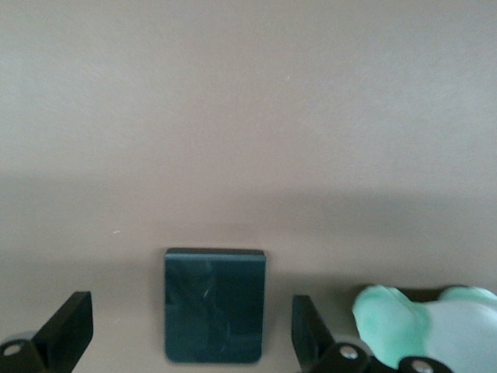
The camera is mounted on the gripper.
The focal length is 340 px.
> In the left-right direction, how far is the green plush dinosaur @ (450,330) from the fingers? Round it.
Should be 14 cm to the right.
> Does the TCP fall short of the green plush dinosaur @ (450,330) after 0.9 cm along its heading? (Y/N)
Y
